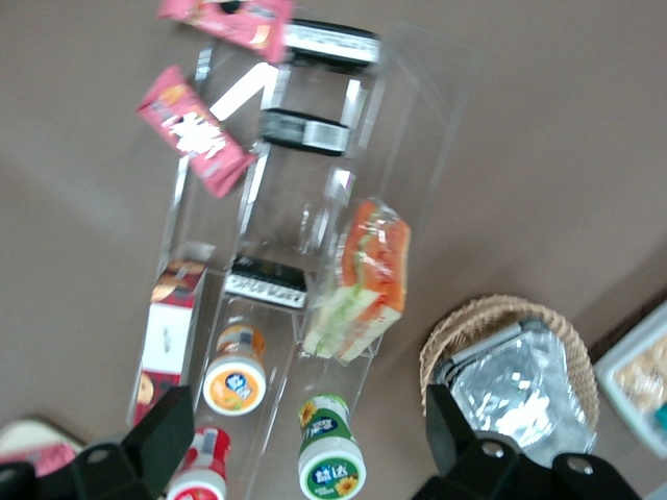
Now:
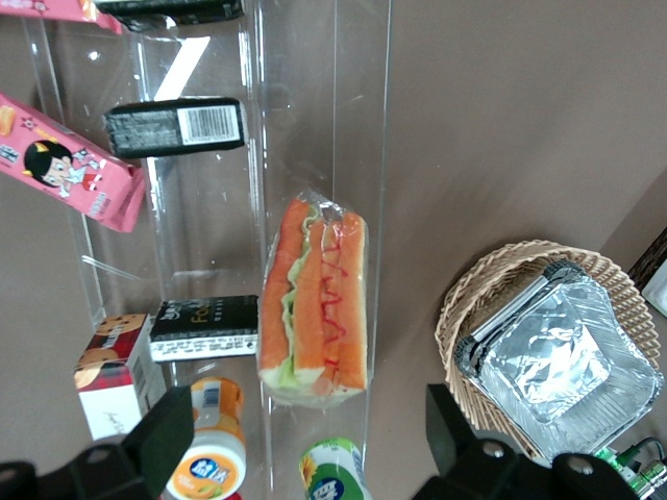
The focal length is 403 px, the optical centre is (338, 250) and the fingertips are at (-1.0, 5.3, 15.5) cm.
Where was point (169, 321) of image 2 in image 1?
[243, 265]
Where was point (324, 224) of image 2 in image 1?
[384, 220]
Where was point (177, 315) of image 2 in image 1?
[249, 263]
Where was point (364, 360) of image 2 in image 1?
[401, 298]
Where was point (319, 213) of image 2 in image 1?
[381, 213]
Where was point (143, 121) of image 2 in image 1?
[287, 121]
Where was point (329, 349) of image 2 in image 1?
[382, 287]
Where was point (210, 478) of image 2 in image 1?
[237, 392]
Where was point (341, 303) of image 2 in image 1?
[391, 266]
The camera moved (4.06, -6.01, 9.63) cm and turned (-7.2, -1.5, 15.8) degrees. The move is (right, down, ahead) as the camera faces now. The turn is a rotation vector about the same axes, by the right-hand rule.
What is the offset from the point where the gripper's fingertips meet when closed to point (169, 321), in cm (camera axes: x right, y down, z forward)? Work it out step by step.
In image 1: (243, 265)
Lens distortion: small
Corrected for the turn = (243, 265) rotated by (7.2, 1.5, -15.8) degrees = (255, 239)
Shift in x = 255 - 169 = 86 px
Pixels from centre = 255 - 338 = -83 px
Depth = (focal length × move right - pixels from centre × move ahead) / shift = (403 × 4.06 - (-83) × 9.63) / 86 = (1636.18 - (-799.29)) / 86 = 2435.47 / 86 = 28.3 cm
Right of the camera = (x - centre x) × depth / focal length = (169 - 338) × 28.3 / 403 = -11.9 cm
Down from the camera = (y - centre y) × depth / focal length = (321 - 250) × 28.3 / 403 = 5.0 cm
Offset = (right, down, depth) - fingertips = (-11.9, 5.0, 28.3) - (-1.0, 5.3, 15.5) = (-10.9, -0.3, 12.8) cm
Between the fingers? no
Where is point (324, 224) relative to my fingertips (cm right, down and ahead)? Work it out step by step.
In image 1: (384, 220)
Lens distortion: small
Corrected for the turn = (384, 220) rotated by (7.2, 1.5, -15.8) degrees = (378, 156)
Shift in y = 156 - 224 = -68 px
Pixels from centre = 156 - 250 = -94 px
Depth = (focal length × move down - pixels from centre × move ahead) / shift = (403 × (-6.01) - (-94) × 9.63) / (-68) = (-2422.03 - (-905.22)) / (-68) = -1516.81 / (-68) = 22.3 cm
Right of the camera = (x - centre x) × depth / focal length = (324 - 338) × 22.3 / 403 = -0.8 cm
Down from the camera = (y - centre y) × depth / focal length = (224 - 250) × 22.3 / 403 = -1.4 cm
Offset = (right, down, depth) - fingertips = (-0.8, -1.4, 22.3) - (-1.0, 5.3, 15.5) = (0.2, -6.7, 6.8) cm
Between the fingers? no
